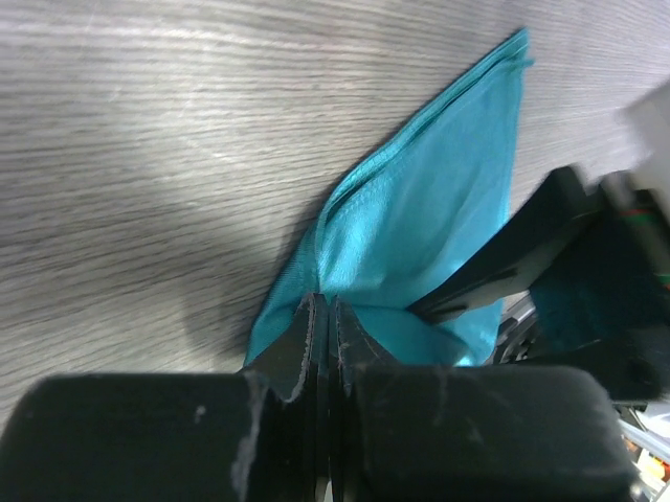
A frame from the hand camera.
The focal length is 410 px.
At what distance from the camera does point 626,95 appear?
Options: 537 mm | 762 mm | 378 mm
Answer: 378 mm
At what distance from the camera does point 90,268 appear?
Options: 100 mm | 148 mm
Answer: 100 mm
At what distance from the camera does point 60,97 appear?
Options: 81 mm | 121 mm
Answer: 81 mm
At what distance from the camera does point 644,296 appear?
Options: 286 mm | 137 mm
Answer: 137 mm
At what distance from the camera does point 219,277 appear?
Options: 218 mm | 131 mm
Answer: 131 mm
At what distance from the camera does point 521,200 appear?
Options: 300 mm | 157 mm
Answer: 300 mm
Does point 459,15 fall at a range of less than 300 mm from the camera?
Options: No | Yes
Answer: Yes
